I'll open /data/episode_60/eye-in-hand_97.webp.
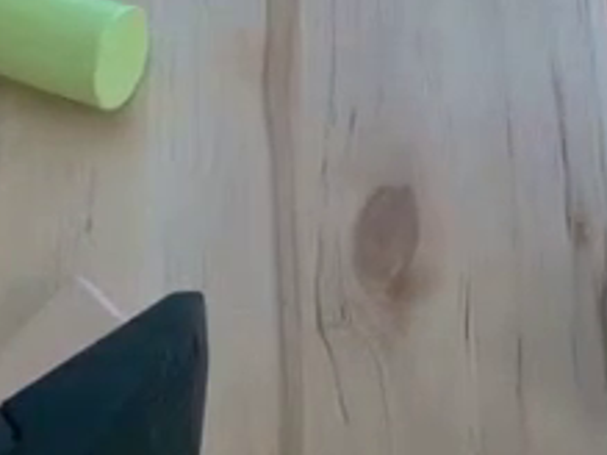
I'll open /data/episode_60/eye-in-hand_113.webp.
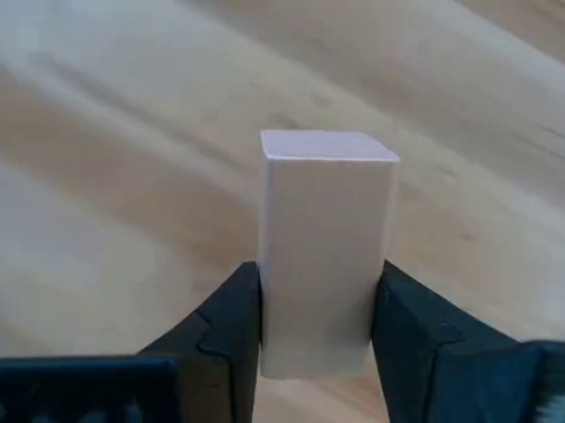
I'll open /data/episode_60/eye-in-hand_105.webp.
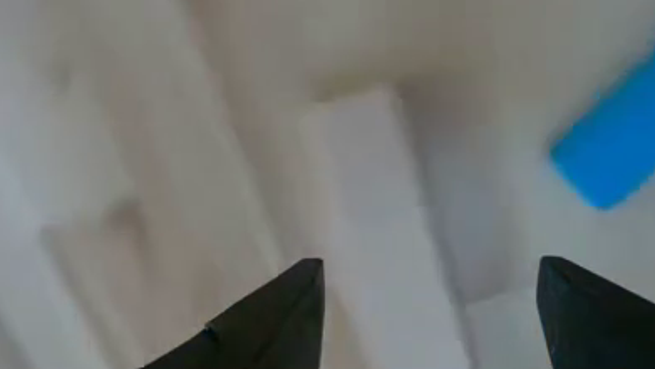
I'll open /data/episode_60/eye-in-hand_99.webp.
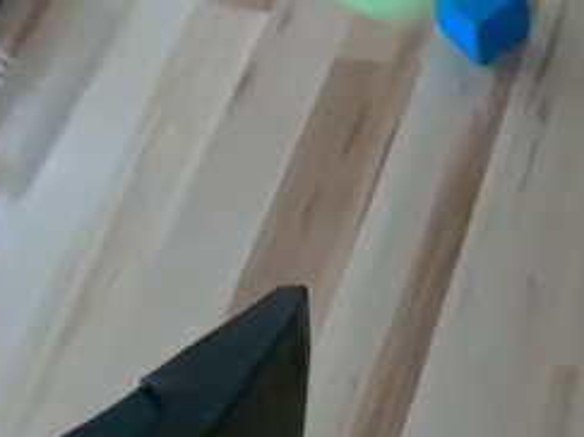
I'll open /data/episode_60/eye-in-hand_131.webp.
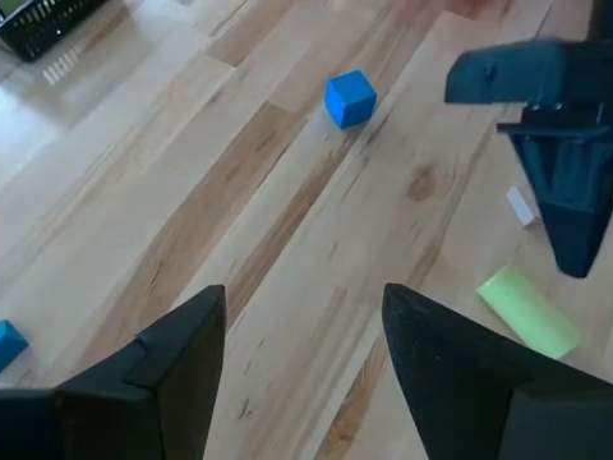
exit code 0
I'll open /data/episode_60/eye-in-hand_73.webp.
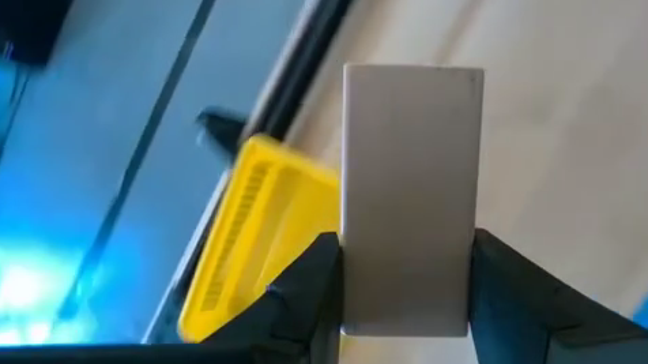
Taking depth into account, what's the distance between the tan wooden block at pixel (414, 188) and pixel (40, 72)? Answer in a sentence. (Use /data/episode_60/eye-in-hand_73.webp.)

The straight-line distance between the tan wooden block at pixel (414, 188) and pixel (40, 72) is 293.0 cm.

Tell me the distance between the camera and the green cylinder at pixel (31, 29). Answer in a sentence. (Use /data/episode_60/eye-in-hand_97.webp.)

The green cylinder at pixel (31, 29) lies at roughly 24.0 cm from the camera.

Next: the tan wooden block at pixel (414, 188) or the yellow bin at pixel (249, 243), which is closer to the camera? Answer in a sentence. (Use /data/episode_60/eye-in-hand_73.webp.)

Measured from the camera, the closer of the tan wooden block at pixel (414, 188) and the yellow bin at pixel (249, 243) is the tan wooden block.

